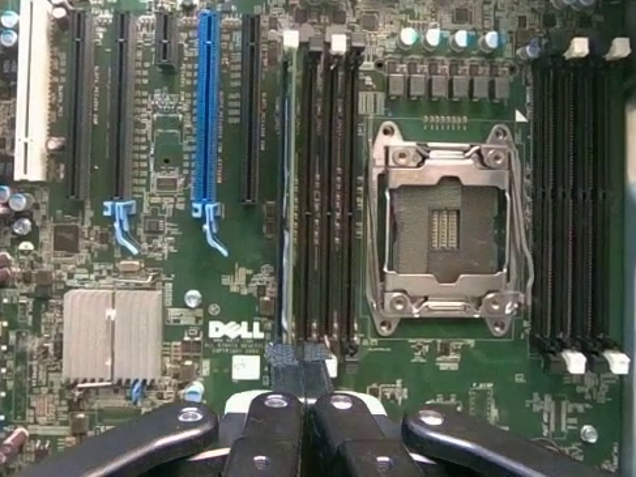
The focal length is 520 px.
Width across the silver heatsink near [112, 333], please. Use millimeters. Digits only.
44

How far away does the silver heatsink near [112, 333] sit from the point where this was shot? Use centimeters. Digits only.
23.9

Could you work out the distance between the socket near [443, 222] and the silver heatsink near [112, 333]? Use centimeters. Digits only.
16.6

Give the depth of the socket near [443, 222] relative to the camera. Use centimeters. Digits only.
24.9

